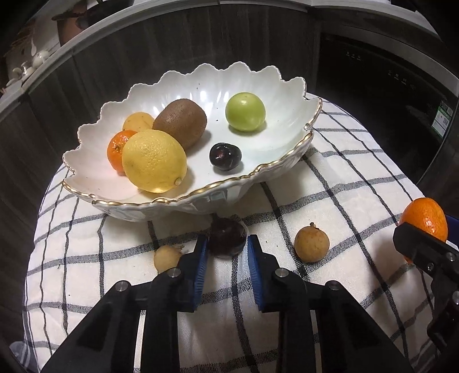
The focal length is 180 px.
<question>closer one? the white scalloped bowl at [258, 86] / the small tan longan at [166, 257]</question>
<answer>the small tan longan</answer>
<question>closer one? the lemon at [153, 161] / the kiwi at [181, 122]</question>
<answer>the lemon</answer>
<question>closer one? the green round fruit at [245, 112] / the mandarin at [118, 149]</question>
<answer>the mandarin</answer>
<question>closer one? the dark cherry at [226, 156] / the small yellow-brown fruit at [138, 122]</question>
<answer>the dark cherry</answer>
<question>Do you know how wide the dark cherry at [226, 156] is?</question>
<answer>29 mm</answer>
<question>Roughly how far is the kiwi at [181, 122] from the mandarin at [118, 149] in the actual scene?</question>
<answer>My estimate is 73 mm.</answer>
